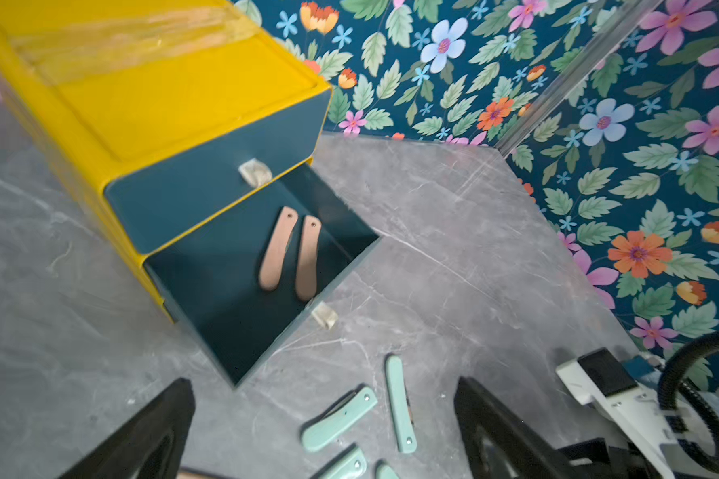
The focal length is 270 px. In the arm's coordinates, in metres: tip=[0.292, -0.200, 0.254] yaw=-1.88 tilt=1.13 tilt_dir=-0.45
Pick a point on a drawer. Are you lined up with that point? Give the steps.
Drawer: pixel (220, 279)
Spot straight below the gripper: (262, 431)
Offset right in the image ≈ -0.067 m
Offset up in the image ≈ 0.115 m
Image right, in the arm's axes = (cos(yaw), sin(yaw)) = (cos(-1.88), sin(-1.88)) = (-0.304, -0.953)
Image up, in the arm's axes = (-sin(yaw), cos(yaw)) = (0.953, -0.304)
Move = offset right · image right + offset up · image up = -0.067 · (-0.304, -0.953) + 0.115 · (0.953, -0.304) = (0.130, 0.029) m
Goal = tip + move = (0.292, -0.200) + (0.130, 0.029) = (0.422, -0.171) m
Distance to move = √(0.130² + 0.029²) = 0.133 m
Lined up (within 0.02 m)? 0.133 ≥ 0.02, so no
